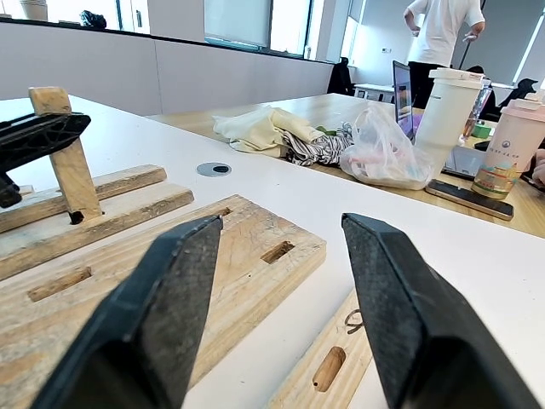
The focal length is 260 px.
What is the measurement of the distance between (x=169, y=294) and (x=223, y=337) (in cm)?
12.6

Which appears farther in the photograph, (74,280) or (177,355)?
(74,280)

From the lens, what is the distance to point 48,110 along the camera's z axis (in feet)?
0.698

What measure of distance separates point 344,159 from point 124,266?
44.1 centimetres

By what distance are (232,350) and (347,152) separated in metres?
0.450

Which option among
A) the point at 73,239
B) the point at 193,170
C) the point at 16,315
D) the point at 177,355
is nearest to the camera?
the point at 177,355

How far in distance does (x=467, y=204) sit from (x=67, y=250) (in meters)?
0.586

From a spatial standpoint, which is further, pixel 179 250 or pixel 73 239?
pixel 73 239

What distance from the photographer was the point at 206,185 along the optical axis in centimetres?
41.5

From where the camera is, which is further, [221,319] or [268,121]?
[268,121]

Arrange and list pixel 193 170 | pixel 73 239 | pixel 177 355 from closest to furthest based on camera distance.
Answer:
1. pixel 177 355
2. pixel 73 239
3. pixel 193 170

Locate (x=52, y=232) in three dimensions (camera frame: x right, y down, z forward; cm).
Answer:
(-21.1, 1.7, 24.3)

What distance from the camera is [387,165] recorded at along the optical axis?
479 millimetres

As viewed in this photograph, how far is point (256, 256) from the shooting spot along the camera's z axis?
9.08 inches

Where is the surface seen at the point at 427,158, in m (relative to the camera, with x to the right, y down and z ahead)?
(0.308, -0.114, 0.528)

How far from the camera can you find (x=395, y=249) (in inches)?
2.60

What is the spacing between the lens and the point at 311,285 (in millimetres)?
241

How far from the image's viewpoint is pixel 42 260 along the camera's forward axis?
0.753 ft

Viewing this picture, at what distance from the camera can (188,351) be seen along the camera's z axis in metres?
0.072

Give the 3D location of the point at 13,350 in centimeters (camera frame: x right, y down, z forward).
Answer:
(-15.7, 8.2, 15.0)

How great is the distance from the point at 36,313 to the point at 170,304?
176 millimetres

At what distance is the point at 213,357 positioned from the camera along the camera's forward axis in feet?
0.544

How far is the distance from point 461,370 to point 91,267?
0.801 feet
